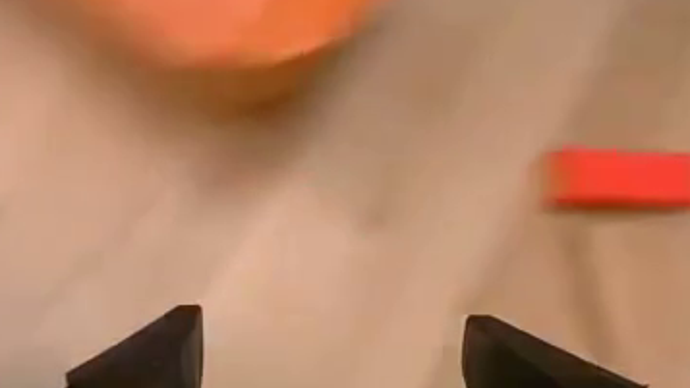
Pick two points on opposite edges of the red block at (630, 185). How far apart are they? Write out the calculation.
Physical size ~ 2.4 cm
Edges: (630, 206), (631, 152)
Apparent size = sqrt((631 - 630)**2 + (206 - 152)**2) = 54 px
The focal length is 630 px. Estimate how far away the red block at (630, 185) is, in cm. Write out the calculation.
Distance = focal length * physical size / apparent size = 630 * 2.4 / 54 = 28.0 cm
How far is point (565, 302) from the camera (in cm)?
27.1
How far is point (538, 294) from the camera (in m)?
0.269
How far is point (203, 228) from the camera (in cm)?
24.8
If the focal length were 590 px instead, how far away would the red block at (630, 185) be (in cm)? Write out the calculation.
Distance = focal length * physical size / apparent size = 590 * 2.4 / 54 = 26.2 cm
